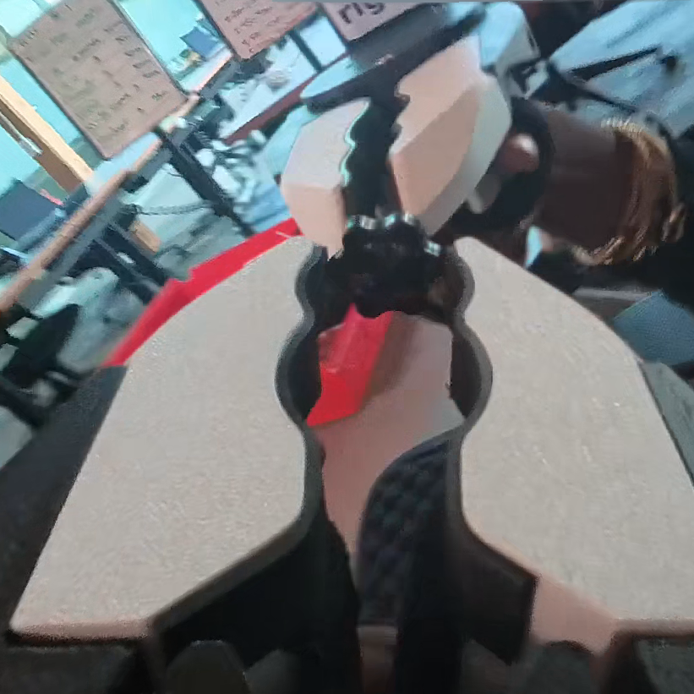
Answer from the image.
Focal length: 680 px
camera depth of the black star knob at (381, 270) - 5.4 inches
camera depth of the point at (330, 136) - 7.8 inches
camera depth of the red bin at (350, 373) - 20.9 inches
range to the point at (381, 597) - 14.7 inches
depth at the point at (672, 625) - 2.5 inches
